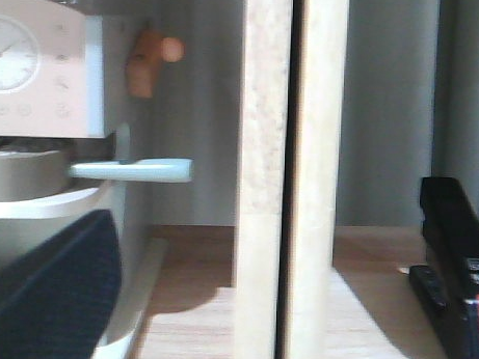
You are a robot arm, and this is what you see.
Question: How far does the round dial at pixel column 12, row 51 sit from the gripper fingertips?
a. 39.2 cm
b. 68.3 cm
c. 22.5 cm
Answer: c

